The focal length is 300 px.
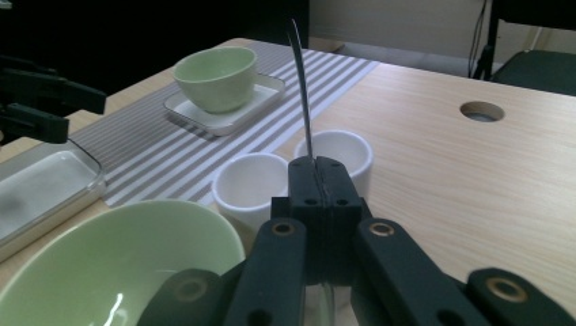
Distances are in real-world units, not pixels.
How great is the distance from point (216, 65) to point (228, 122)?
116 millimetres

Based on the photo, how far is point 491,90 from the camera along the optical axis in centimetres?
40.7

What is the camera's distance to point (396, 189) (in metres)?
0.291

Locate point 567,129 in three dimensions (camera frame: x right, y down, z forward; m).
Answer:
(0.313, -0.036, 0.328)

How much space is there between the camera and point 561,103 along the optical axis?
14.34 inches

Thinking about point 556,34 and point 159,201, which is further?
point 556,34

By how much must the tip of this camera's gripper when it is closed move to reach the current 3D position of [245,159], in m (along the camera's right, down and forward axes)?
(-0.044, -0.009, 0.135)

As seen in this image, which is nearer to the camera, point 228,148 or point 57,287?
point 57,287

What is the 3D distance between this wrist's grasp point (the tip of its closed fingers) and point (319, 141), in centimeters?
15.3

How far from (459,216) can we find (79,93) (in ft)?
1.275

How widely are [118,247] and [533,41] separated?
60.73 inches

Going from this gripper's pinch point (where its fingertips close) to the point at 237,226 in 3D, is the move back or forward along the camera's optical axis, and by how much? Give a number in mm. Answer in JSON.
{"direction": "forward", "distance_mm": 105}

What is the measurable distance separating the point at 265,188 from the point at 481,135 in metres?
0.260

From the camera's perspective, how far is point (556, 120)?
1.121 feet

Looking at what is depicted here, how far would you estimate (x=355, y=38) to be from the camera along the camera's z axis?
5.489ft

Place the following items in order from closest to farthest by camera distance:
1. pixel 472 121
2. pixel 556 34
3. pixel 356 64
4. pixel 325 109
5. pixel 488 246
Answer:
pixel 488 246 < pixel 472 121 < pixel 325 109 < pixel 356 64 < pixel 556 34

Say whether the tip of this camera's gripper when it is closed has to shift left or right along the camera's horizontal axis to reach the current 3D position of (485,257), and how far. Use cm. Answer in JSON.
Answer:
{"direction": "right", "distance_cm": 14.6}

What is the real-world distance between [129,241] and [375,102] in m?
0.344

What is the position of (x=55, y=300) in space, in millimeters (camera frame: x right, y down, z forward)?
(-134, 80, 169)

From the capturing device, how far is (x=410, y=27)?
1449 mm

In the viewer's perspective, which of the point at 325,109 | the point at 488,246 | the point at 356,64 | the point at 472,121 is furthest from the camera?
the point at 356,64

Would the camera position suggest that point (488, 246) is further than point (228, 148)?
No

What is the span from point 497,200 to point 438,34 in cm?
139.3

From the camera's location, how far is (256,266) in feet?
0.188

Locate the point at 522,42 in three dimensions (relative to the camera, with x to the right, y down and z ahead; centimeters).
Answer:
(95.7, -48.7, 119.3)

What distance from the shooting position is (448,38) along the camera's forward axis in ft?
4.492

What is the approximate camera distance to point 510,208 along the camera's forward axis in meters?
0.259
